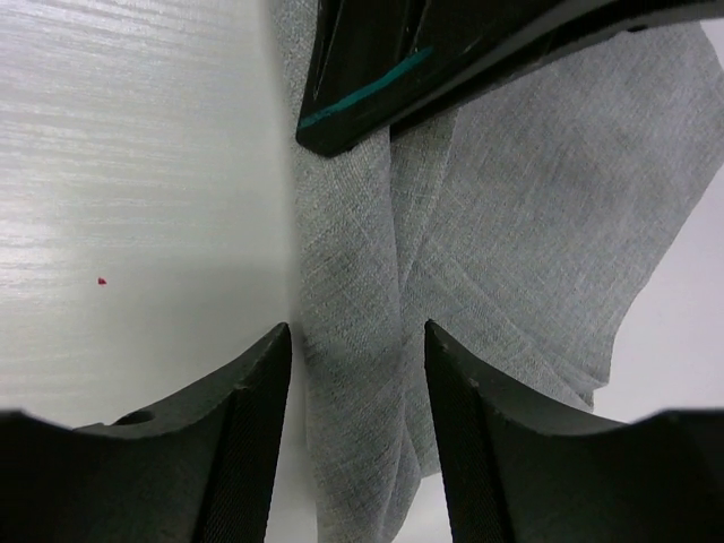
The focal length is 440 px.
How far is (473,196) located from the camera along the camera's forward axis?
0.17 meters

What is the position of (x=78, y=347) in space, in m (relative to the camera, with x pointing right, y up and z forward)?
(-0.080, -0.021, 0.124)

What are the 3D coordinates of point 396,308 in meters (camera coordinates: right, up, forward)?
(0.012, -0.012, 0.144)

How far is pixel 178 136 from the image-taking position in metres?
0.12

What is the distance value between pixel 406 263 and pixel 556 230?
0.267ft

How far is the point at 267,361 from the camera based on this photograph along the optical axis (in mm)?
110

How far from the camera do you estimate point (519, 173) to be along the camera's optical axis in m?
0.18

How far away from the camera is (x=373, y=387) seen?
14.5 cm

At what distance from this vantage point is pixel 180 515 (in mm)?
63

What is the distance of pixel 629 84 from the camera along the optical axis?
201 millimetres

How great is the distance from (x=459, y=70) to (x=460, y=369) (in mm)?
66

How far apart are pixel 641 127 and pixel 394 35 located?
0.549ft

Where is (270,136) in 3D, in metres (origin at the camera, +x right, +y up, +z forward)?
(-0.027, 0.042, 0.136)

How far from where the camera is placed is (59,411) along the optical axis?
12.5 centimetres

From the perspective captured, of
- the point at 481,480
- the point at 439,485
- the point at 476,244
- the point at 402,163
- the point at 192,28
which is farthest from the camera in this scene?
the point at 439,485

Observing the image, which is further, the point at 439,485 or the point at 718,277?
the point at 718,277

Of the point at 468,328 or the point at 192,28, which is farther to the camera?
the point at 468,328

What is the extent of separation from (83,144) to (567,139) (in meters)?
0.18

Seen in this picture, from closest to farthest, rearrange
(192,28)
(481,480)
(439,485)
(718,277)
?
(481,480), (192,28), (439,485), (718,277)

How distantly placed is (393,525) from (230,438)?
0.12 meters

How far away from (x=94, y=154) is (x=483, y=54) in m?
0.10

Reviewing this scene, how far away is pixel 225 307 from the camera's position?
141 mm

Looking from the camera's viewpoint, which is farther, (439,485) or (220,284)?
(439,485)
